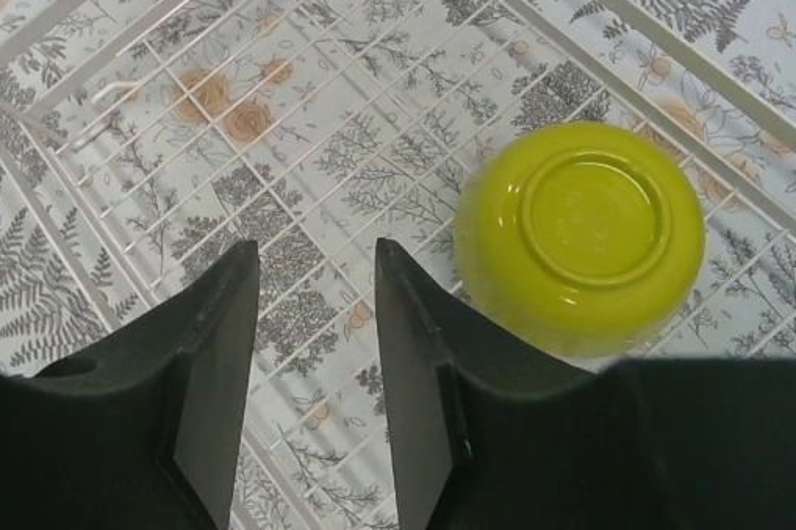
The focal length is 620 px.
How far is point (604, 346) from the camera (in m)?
0.261
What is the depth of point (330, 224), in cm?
37.0
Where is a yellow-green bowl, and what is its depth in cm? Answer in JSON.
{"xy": [579, 238], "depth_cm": 25.1}
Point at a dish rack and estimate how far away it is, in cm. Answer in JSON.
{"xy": [322, 66], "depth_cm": 40.2}
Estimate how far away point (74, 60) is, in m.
0.441
